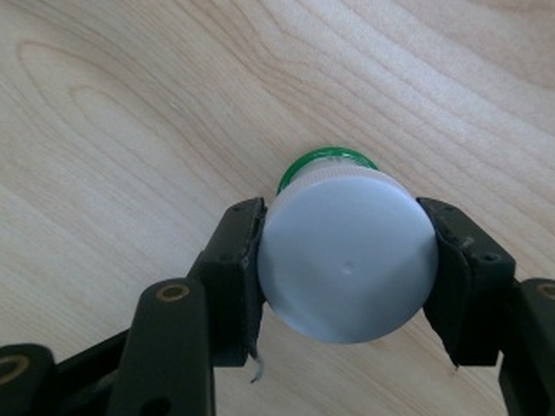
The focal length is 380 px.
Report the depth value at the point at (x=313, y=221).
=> Close to 81 millimeters.
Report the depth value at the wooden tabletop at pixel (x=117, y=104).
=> Close to 137 millimeters.
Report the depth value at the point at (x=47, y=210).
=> Close to 149 millimeters.
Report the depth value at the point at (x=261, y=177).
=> Close to 139 millimeters.
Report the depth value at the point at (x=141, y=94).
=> Close to 135 millimeters.
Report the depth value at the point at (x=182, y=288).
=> Close to 72 millimeters.
